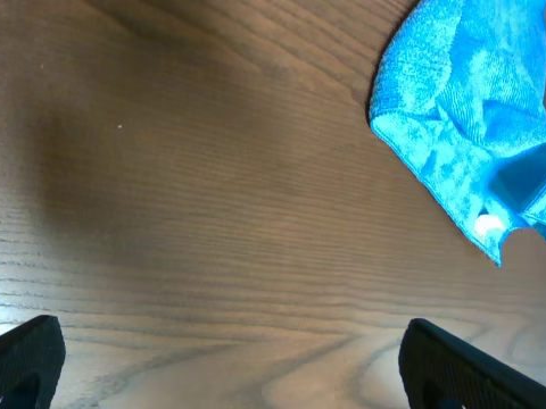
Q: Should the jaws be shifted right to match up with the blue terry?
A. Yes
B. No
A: A. Yes
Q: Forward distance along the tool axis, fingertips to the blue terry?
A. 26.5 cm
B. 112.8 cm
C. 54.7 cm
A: A. 26.5 cm
